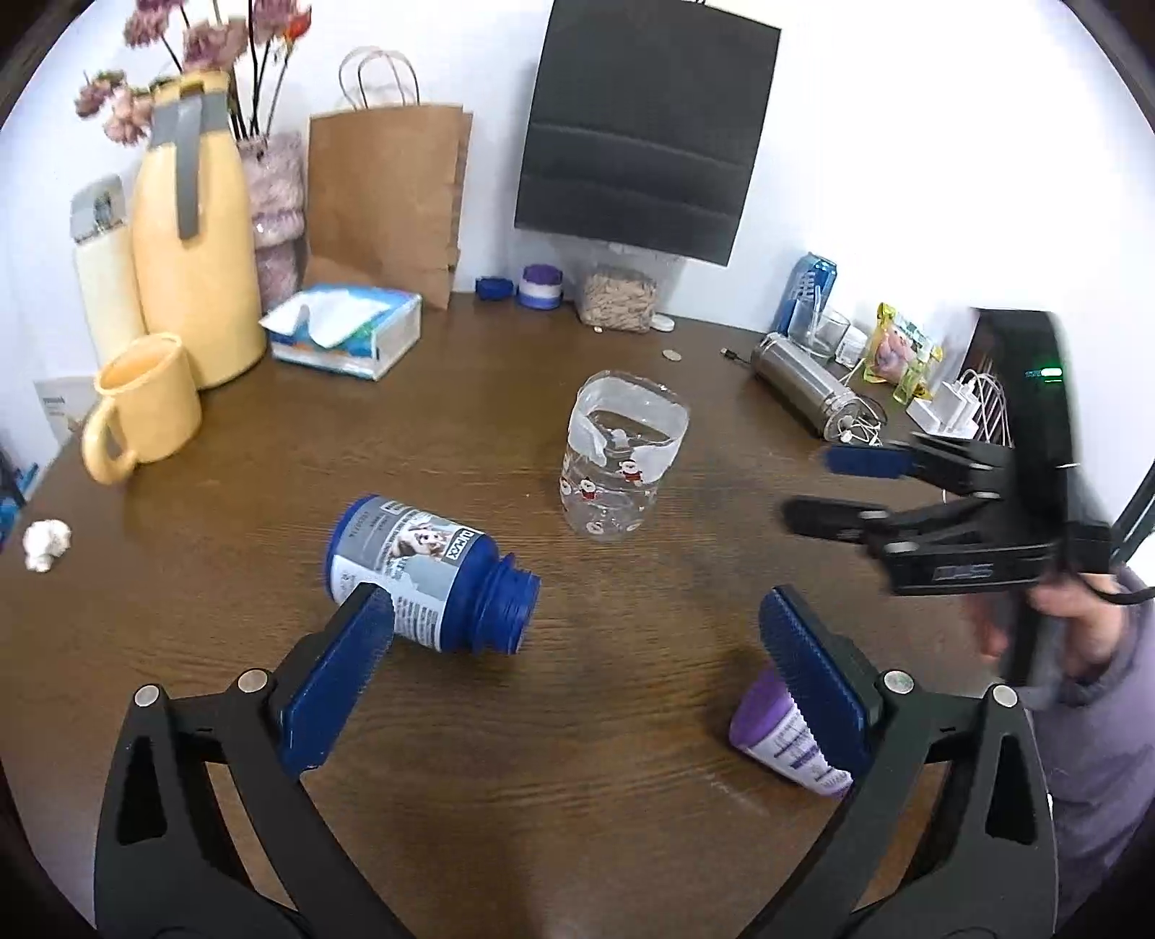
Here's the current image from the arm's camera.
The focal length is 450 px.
Q1. What's the actual width across the cup at (622, 454) (m)? Number only.
A1. 0.061

Q2. How long is the cup at (622, 454) in reality (m)? Number only.
A2. 0.103

Q3. What's the depth of the table at (504, 722) in this frame (m)? Number only.
A3. 0.188

Q4. How far back from the lens is the cup at (622, 454) (m)? Number only.
A4. 0.235

Q5. How far do you reckon the table at (504, 722) is from the blue jar at (426, 570) (m)? Number only.
A5. 0.086

